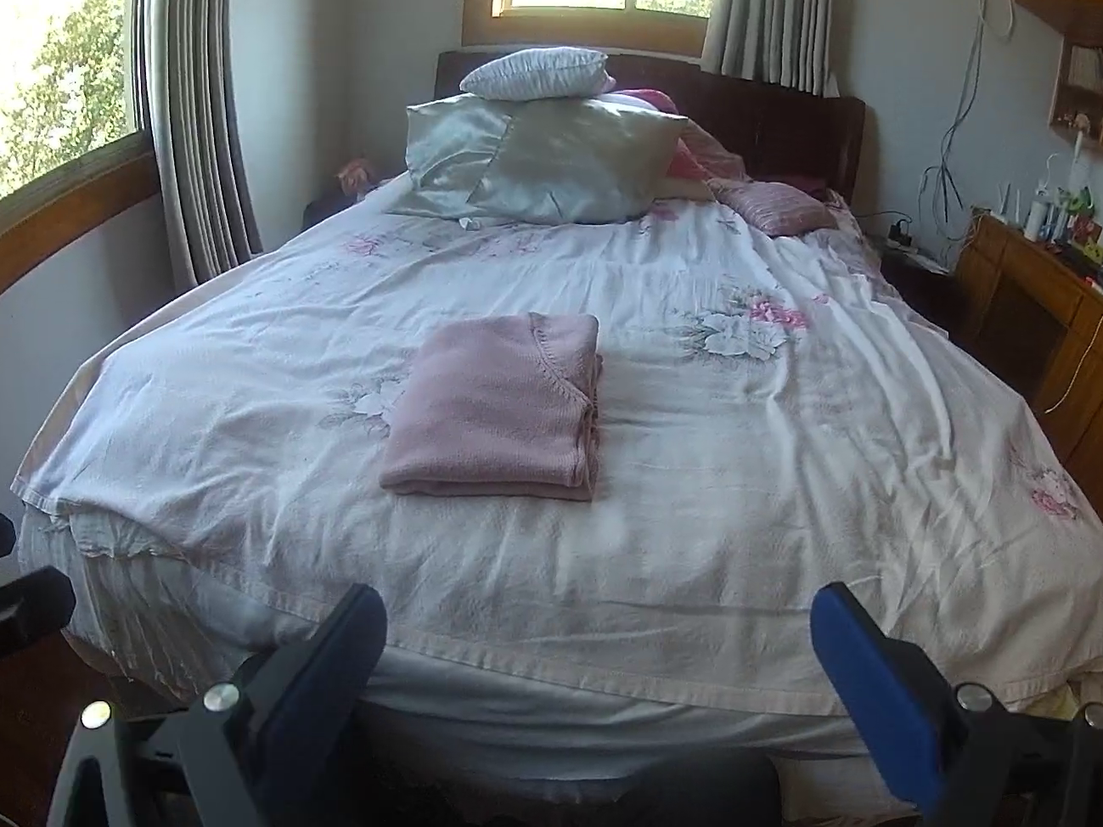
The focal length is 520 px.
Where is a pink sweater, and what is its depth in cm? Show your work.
Position in the image: (494, 413)
Opposite edges: (394, 401), (597, 408)
Apparent size = sqrt((597 - 394)**2 + (408 - 401)**2) = 203 px
True size ~ 22.6 cm
Depth = focal length * true size / apparent size = 520 * 22.6 / 203 = 57.9 cm
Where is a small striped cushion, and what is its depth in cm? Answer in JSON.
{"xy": [533, 72], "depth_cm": 105.4}
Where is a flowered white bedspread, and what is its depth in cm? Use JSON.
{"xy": [767, 486], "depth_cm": 52.4}
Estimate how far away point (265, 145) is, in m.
1.38
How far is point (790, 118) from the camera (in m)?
1.69
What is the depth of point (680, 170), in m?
1.30
